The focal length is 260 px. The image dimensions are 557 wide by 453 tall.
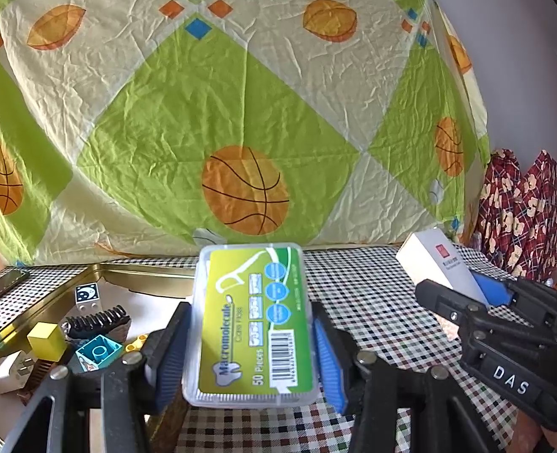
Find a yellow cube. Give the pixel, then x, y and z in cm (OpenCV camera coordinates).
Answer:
[45,340], at (-20.1, 9.8, 14.0)

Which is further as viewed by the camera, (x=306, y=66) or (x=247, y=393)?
(x=306, y=66)

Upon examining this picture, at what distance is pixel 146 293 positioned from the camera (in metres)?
0.315

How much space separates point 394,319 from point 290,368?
0.885 feet

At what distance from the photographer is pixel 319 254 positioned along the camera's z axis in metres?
0.521

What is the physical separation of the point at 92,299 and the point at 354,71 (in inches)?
23.42

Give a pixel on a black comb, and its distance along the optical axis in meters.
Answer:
(98, 321), 0.189 meters

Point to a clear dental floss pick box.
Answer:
[252, 325]

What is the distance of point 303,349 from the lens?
9.3cm

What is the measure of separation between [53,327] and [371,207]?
22.34 inches

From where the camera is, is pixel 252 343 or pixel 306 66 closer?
pixel 252 343

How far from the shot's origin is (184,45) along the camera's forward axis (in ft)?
1.144

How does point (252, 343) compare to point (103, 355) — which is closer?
point (252, 343)

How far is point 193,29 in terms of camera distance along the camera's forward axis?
344mm

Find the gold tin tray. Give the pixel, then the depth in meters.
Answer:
(45, 313), 0.191 meters

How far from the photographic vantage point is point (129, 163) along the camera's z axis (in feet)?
1.229

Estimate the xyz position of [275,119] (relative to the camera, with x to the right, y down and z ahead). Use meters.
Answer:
(-0.001, -0.189, 0.430)

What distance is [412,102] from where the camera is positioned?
0.506 metres

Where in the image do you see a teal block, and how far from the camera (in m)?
(100, 353), 0.156 m

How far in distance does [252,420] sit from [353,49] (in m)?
0.624

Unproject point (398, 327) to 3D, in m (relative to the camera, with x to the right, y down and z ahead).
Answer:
(0.156, 0.124, 0.285)

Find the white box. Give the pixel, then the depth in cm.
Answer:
[437,264], 14.6 cm

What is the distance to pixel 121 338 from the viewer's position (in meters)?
0.199
